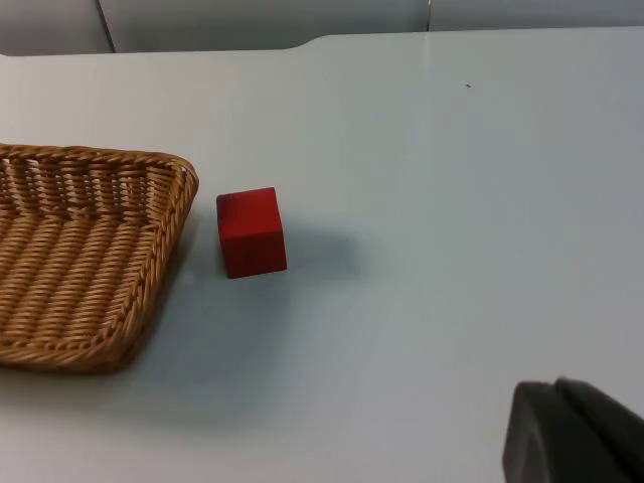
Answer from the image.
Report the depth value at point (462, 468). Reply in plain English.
0.389 meters or so.
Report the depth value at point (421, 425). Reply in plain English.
0.410 meters or so.
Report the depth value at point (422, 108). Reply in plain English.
0.647 meters or so.
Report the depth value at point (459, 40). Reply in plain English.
0.732 meters or so.
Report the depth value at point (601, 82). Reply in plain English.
0.665 meters or so.
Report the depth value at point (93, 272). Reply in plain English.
0.484 meters or so.
